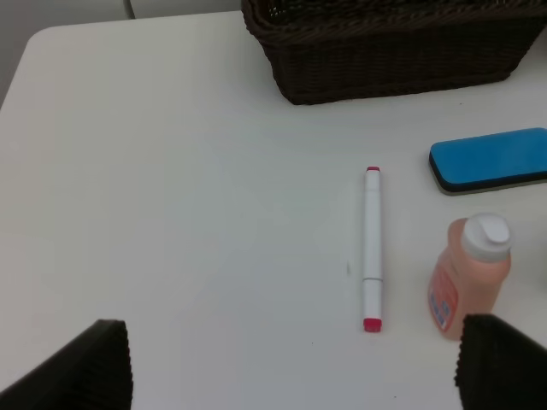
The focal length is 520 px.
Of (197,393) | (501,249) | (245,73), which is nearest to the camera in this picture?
(501,249)

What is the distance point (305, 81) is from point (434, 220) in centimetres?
17.7

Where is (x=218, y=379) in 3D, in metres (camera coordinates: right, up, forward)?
(-0.041, -0.119, 0.361)

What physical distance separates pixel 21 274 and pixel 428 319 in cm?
32.2

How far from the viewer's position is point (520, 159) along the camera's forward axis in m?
0.455

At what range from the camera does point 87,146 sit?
513mm

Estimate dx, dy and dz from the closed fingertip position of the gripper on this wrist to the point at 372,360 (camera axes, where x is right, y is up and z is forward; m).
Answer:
(0.063, -0.076, 0.240)

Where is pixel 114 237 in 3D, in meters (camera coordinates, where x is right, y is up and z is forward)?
(-0.138, -0.026, 0.442)

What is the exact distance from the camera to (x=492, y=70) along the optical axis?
20.22 inches

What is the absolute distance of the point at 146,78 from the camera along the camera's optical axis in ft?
1.889

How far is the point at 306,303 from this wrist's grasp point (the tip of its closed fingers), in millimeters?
274

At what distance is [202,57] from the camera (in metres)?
0.593

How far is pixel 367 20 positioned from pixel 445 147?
132 mm

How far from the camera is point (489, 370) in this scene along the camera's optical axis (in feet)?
0.346

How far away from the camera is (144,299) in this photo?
0.404 metres

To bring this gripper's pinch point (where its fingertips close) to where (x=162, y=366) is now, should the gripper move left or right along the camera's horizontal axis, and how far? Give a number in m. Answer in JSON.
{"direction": "left", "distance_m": 0.085}

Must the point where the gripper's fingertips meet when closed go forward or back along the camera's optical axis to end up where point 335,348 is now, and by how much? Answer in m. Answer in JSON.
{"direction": "forward", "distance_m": 0.247}

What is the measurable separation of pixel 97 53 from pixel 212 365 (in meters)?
0.412

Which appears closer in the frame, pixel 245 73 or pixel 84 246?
pixel 84 246

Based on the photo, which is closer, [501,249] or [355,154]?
[501,249]

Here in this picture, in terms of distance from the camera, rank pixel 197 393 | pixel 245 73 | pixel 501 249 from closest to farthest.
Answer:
pixel 501 249 < pixel 197 393 < pixel 245 73

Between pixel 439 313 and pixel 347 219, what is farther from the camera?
pixel 347 219

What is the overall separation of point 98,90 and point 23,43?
0.676 feet

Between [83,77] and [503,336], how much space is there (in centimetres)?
57.1

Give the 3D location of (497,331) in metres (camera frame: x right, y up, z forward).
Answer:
(0.045, -0.025, 0.106)

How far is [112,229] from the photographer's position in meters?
0.448

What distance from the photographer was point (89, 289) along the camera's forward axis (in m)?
0.413
